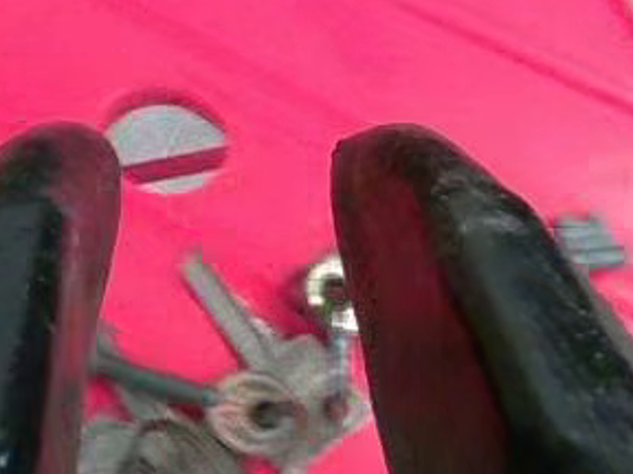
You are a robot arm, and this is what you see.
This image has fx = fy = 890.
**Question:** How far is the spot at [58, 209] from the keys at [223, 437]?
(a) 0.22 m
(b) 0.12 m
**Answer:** (b) 0.12 m

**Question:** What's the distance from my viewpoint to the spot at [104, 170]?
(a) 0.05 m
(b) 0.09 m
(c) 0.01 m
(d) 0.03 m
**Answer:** (b) 0.09 m

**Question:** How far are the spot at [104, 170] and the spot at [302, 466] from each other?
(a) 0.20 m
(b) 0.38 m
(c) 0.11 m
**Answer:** (c) 0.11 m

